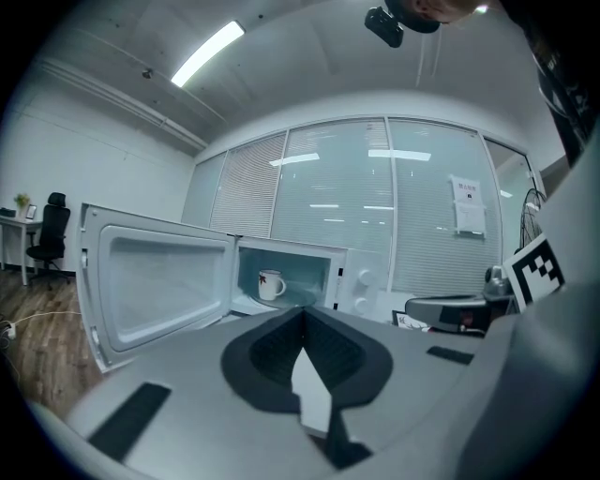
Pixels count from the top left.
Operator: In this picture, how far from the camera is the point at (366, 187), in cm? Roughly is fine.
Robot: 106 cm
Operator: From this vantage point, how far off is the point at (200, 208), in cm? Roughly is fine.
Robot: 200 cm
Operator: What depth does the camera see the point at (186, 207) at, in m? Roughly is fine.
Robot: 2.25 m
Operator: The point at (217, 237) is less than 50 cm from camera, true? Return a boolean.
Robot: True
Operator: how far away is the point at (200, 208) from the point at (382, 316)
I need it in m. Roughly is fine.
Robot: 2.62 m
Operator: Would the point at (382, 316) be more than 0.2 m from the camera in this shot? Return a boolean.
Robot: True
